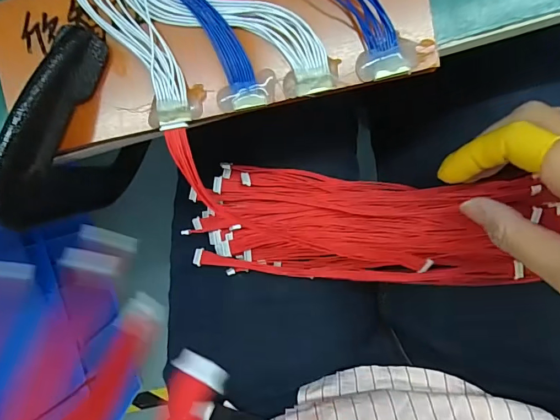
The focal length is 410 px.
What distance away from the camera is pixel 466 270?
0.31m

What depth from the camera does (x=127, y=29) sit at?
0.18 m

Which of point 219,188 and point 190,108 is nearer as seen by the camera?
point 190,108

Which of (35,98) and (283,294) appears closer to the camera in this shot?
(35,98)

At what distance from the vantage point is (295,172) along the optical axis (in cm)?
30.3

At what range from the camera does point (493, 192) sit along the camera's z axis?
11.23 inches

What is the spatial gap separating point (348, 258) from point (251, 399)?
13.3 cm

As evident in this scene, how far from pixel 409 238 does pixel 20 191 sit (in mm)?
244

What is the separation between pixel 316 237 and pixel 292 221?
0.02 m

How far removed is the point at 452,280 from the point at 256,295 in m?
0.14

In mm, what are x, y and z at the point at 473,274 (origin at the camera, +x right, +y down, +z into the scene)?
(138, 47, 310)

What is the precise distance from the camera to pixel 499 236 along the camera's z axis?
23.5 centimetres

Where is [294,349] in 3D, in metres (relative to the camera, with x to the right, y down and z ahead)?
(0.010, 0.108, 0.321)

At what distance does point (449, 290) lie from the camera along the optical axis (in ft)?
1.12

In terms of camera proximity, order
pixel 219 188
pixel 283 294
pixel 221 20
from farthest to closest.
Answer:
pixel 283 294
pixel 219 188
pixel 221 20

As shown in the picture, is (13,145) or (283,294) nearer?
(13,145)

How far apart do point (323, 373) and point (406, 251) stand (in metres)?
0.12

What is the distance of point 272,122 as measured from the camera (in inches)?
13.10

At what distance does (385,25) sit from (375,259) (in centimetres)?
17.3

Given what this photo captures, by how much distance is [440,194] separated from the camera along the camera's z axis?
0.978 feet

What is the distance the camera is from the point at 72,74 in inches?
7.08

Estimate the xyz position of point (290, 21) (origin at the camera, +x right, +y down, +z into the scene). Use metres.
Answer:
(0.004, -0.083, 0.182)

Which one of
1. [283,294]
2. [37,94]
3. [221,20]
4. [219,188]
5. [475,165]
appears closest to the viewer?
[37,94]
